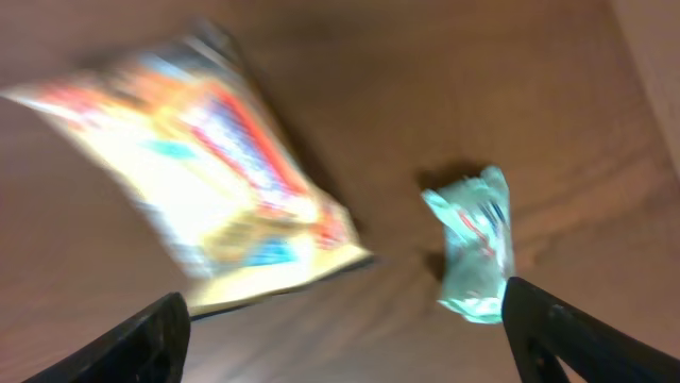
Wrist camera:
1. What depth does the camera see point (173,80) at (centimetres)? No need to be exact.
21 centimetres
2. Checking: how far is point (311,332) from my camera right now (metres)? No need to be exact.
0.26 metres
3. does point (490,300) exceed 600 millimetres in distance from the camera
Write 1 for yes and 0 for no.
0
